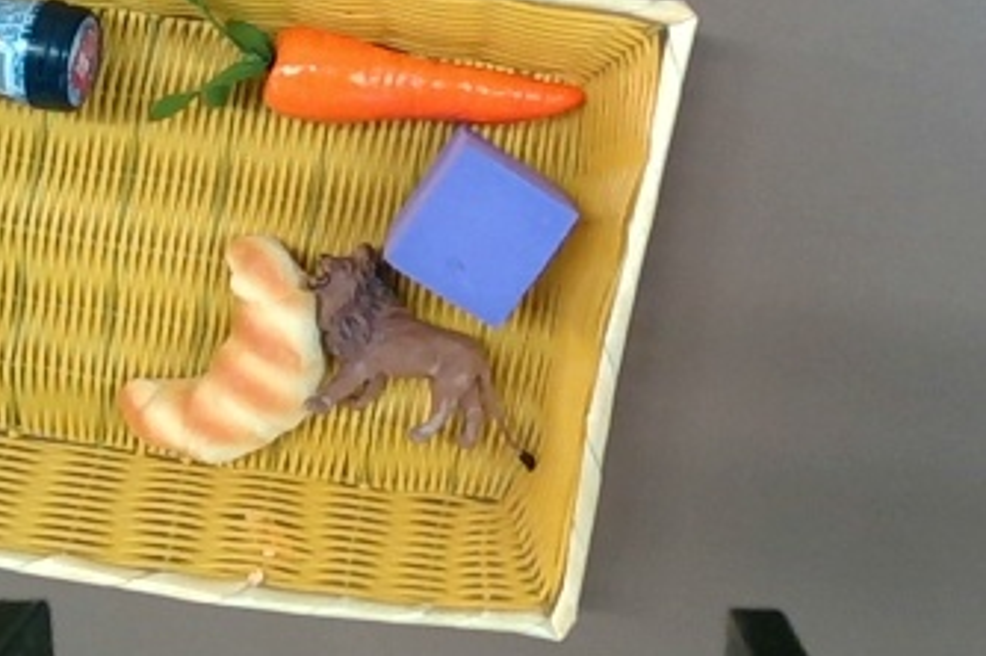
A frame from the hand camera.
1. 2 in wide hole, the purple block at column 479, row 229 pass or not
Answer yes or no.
no
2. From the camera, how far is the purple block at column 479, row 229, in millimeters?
It's roughly 492 mm from the lens.
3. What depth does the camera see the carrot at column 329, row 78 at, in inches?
Its depth is about 20.0 in.
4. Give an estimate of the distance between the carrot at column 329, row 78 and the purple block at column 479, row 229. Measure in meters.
Straight line: 0.095 m.
